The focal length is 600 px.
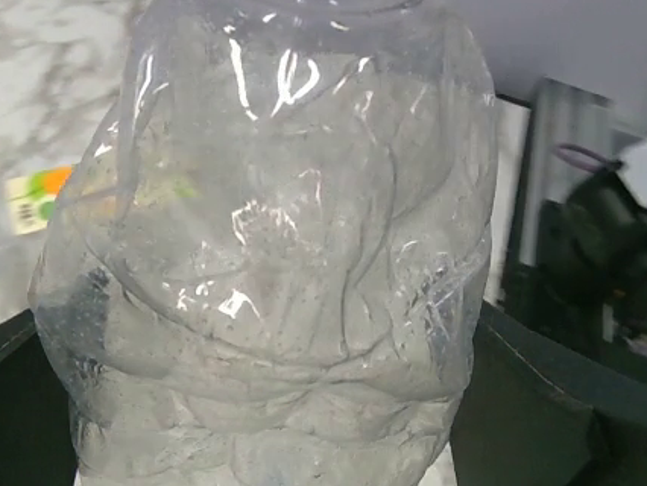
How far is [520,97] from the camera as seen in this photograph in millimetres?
777

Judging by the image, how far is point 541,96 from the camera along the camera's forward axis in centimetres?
74.2

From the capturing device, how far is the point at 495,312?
12.1 cm

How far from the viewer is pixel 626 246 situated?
1.493 ft

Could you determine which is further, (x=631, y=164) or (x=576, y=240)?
(x=576, y=240)

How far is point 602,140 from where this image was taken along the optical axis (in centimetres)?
71.3

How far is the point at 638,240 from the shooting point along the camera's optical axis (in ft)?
1.47

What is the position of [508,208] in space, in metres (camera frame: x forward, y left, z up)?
(0.632, -0.193, 0.036)

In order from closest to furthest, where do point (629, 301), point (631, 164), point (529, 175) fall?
point (631, 164) → point (629, 301) → point (529, 175)

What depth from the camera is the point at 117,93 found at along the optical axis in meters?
0.61

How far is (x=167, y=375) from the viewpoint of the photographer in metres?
0.08

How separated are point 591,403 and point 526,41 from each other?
72.7cm

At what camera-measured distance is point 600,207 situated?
47.1 centimetres

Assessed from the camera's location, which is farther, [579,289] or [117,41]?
[117,41]

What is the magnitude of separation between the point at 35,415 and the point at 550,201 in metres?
0.61

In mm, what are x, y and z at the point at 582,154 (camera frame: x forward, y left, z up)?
(690, -297, 102)

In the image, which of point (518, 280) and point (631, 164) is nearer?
point (631, 164)

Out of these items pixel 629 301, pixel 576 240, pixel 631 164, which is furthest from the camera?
pixel 629 301

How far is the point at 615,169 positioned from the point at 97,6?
0.59 metres

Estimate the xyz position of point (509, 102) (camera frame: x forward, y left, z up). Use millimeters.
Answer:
(732, -228, 173)

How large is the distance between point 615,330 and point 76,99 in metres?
0.57

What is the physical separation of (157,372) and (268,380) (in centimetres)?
1.6

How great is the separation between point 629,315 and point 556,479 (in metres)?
0.55
